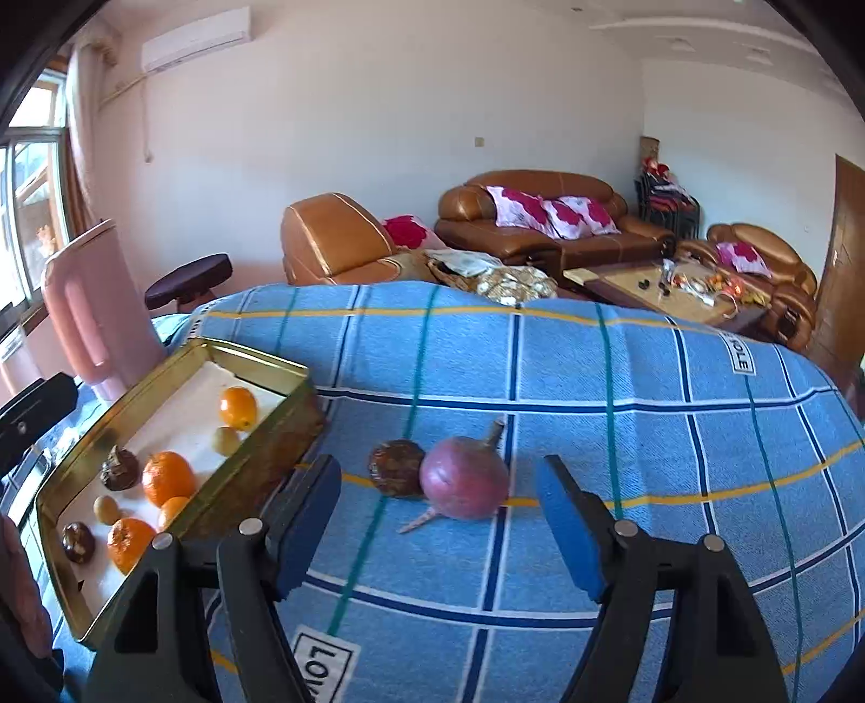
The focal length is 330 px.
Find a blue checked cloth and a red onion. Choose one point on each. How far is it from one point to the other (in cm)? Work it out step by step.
Blue checked cloth: at (448, 611), depth ≈ 14.1 cm
Red onion: at (464, 474), depth ≈ 17.2 cm
Offset across the image ≈ 7.1 cm
Depth offset = 17.2 − 14.1 = 3.1 cm
Straight-line distance = √(offset across the image² + depth offset²) = √(7.1² + 3.1²) = 7.7 cm
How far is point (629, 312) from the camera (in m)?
0.258
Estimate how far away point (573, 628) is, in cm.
12.3
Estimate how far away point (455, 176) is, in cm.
234.2
